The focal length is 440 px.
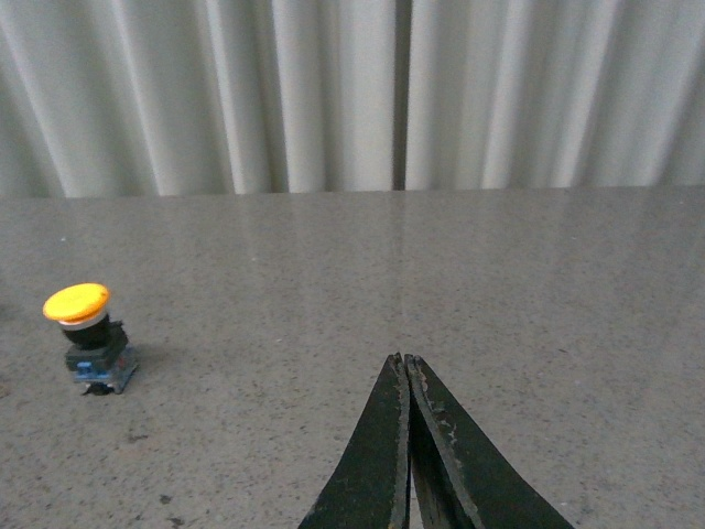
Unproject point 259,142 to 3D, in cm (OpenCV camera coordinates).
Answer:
(-13.7, -18.6, 64.1)

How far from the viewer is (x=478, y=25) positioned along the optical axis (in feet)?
1.893

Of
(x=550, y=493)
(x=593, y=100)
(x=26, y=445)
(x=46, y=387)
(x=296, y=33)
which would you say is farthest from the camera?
(x=593, y=100)

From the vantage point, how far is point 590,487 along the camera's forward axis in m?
0.255

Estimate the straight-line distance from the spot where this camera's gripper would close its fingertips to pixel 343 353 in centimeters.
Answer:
25.8

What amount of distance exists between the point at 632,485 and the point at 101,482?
31.5 cm

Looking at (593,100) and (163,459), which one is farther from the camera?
(593,100)

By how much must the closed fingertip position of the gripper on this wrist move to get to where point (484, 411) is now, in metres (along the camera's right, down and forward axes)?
(0.083, 0.076, 0.202)

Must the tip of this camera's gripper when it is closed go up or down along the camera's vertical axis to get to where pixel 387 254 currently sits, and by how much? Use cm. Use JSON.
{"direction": "up", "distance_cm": 4.0}

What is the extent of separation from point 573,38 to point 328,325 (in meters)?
0.518

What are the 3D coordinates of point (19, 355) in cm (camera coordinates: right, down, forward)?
(-27.1, 7.0, 35.3)

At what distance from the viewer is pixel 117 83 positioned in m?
0.603

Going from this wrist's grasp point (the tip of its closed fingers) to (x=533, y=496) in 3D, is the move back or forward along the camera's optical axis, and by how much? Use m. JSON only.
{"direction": "back", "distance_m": 0.041}

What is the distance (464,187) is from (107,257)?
50.9 cm

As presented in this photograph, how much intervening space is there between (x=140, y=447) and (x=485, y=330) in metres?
0.276

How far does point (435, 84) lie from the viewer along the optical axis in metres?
0.600

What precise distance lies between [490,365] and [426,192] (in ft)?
1.180

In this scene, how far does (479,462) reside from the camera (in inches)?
2.58

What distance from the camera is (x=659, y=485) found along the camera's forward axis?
0.839 ft

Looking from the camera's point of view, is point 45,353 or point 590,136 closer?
point 45,353

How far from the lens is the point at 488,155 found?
65.4 centimetres

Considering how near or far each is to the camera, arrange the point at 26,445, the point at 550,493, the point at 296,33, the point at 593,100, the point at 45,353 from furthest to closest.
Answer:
the point at 593,100
the point at 296,33
the point at 45,353
the point at 26,445
the point at 550,493

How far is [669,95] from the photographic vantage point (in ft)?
2.000

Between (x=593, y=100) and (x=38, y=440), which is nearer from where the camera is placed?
(x=38, y=440)

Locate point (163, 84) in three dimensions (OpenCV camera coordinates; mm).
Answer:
(-255, -250, 586)

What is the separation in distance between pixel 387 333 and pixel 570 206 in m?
0.381

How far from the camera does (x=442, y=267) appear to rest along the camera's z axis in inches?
18.36
